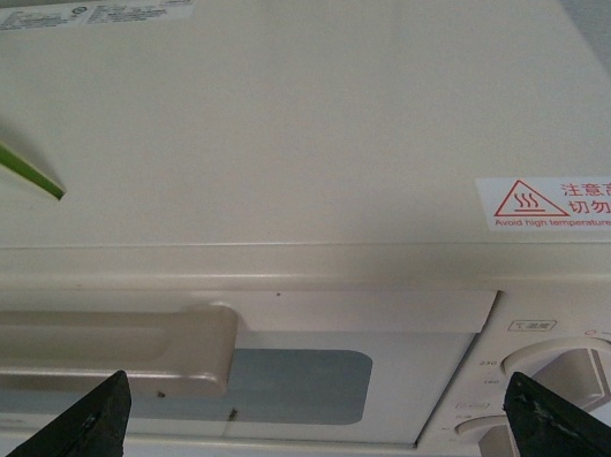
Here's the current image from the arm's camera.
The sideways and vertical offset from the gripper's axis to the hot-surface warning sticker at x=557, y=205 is 7.8 cm to the right and 2.1 cm up.
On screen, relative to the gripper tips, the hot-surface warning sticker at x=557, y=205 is higher.
